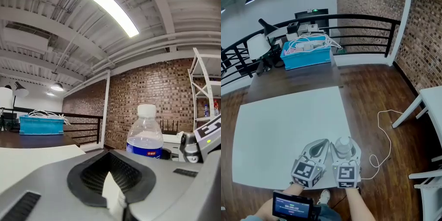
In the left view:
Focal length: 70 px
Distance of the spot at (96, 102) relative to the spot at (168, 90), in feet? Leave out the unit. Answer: 6.8
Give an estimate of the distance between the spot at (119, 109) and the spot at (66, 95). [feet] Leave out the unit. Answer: 13.5
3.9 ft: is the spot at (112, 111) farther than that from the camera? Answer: yes
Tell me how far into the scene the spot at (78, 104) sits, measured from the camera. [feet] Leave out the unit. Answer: 11.0
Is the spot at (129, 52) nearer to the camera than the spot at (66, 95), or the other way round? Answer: spot at (129, 52)
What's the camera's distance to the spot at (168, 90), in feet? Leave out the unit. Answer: 4.3
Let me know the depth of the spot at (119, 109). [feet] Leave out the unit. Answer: 6.4
